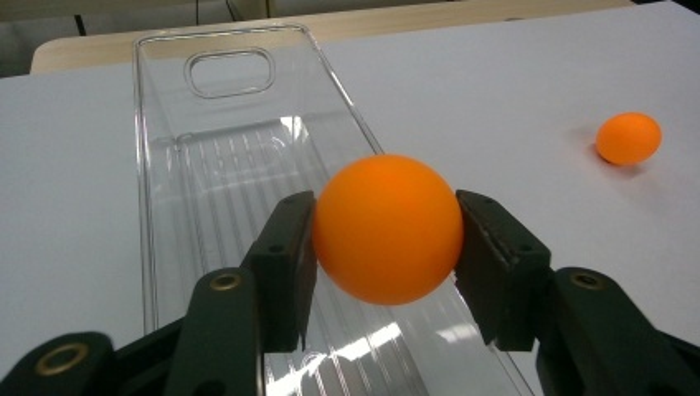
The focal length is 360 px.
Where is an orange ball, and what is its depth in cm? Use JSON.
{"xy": [628, 141], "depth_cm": 26.2}
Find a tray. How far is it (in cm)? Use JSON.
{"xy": [251, 127], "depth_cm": 26.7}
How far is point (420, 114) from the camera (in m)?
0.299
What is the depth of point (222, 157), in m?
0.247
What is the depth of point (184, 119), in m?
0.248
